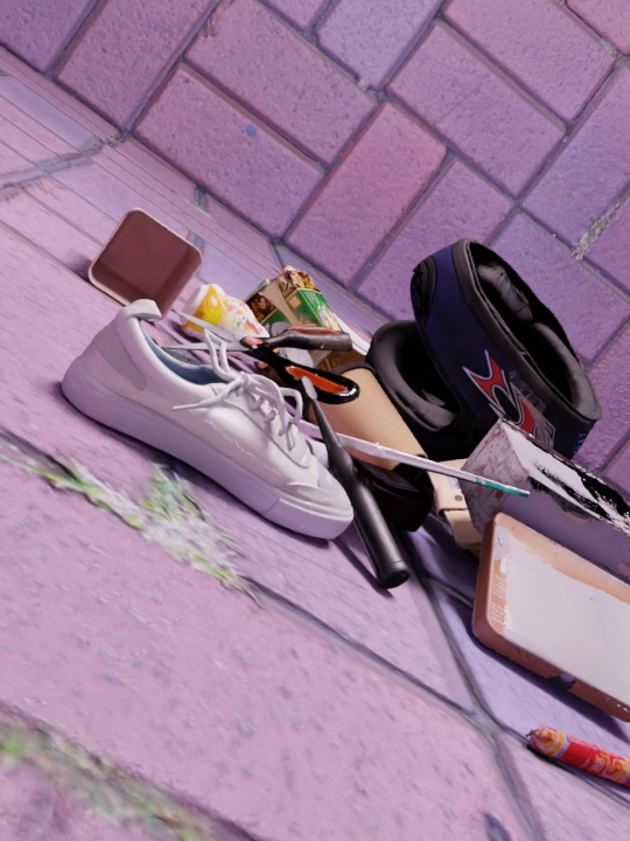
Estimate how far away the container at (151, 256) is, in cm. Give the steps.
Edges: (108, 240), (182, 290)
Physical span across the view ≈ 9.4 cm
Apparent span = √((182 - 108)² + (290 - 240)²) = 89 px
Focal length ≈ 1070 px
Distance from the camera = focal length × physical span / apparent span = 1070 × 9.4 / 89 = 113.0 cm
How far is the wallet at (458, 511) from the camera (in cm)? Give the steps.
Edges: (450, 460), (469, 551)
Physical span across the view ≈ 9.6 cm
Apparent span = √((469 - 450)² + (551 - 460)²) = 93 px
Distance from the camera = focal length × physical span / apparent span = 1070 × 9.6 / 93 = 110.5 cm
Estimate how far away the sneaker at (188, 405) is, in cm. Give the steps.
Edges: (84, 348), (353, 517)
Physical span across the view ≈ 23.0 cm
Apparent span = √((353 - 84)² + (517 - 348)²) = 318 px
Distance from the camera = focal length × physical span / apparent span = 1070 × 23.0 / 318 = 77.4 cm
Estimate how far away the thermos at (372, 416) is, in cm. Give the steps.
Edges: (357, 362), (419, 454)
Physical span across the view ≈ 11.7 cm
Apparent span = √((419 - 357)² + (454 - 362)²) = 111 px
Distance from the camera = focal length × physical span / apparent span = 1070 × 11.7 / 111 = 112.8 cm
